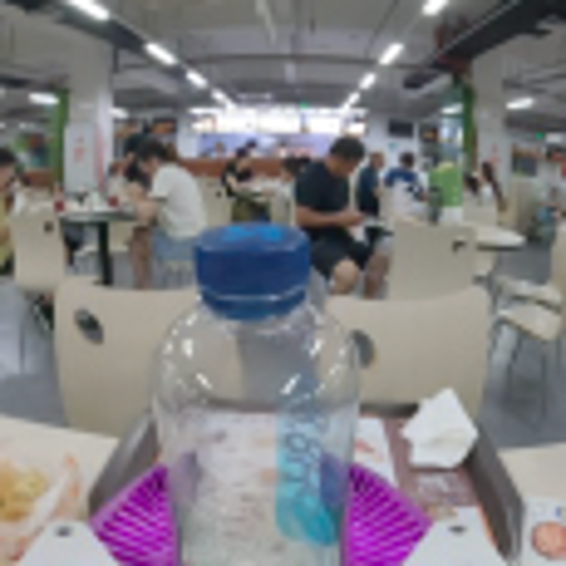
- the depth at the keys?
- can't see any keys
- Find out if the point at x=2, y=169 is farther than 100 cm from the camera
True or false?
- true
